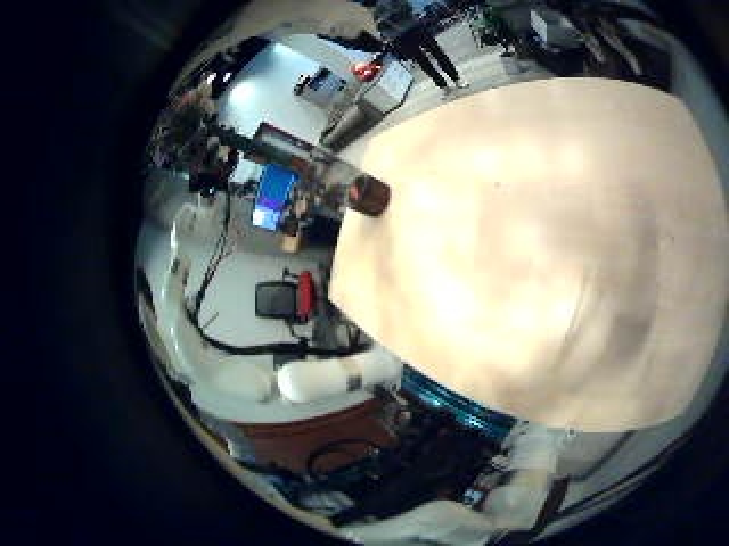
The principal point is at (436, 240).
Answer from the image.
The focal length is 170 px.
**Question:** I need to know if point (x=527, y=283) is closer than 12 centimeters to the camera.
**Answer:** No.

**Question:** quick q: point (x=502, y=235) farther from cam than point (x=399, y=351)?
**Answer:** No.

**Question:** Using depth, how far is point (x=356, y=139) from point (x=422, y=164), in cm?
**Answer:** 330.2 centimeters.

